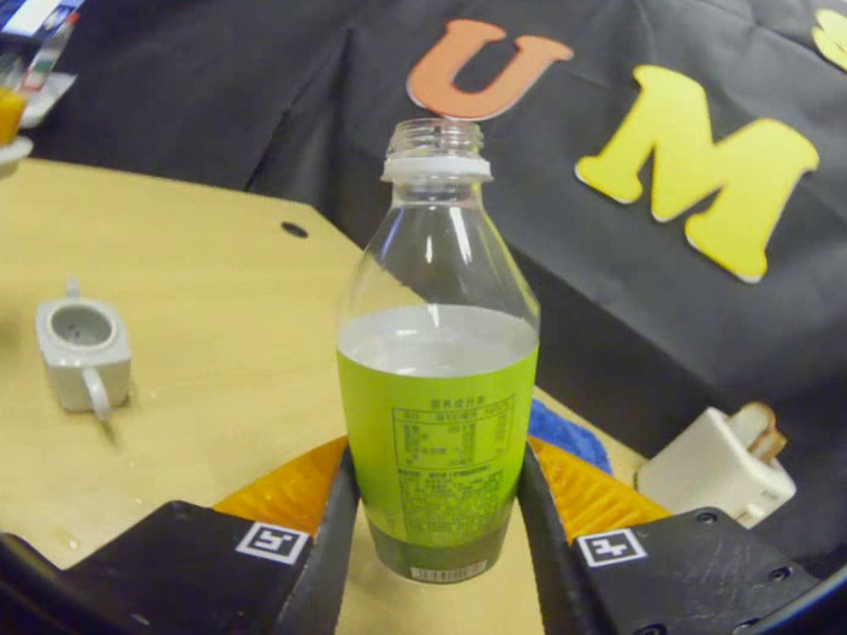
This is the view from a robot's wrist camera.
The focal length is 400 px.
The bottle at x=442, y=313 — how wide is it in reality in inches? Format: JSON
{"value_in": 2.1}

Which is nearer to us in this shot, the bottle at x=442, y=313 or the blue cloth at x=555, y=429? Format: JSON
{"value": "bottle"}

